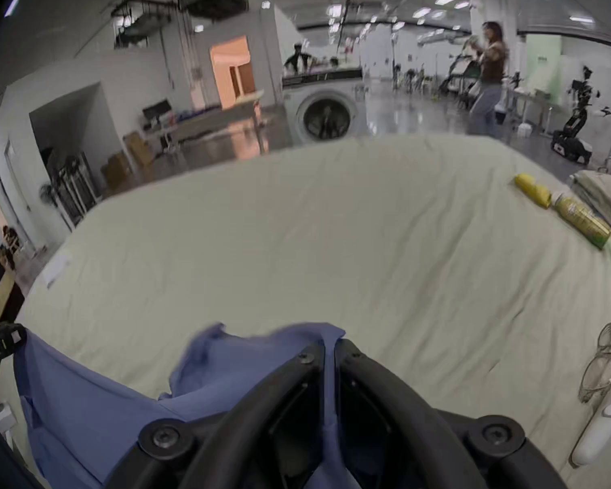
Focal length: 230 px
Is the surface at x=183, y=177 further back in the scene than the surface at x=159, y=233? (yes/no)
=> Yes
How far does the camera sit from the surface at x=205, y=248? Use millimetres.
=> About 429mm
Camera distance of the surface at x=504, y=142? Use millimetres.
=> About 2113mm
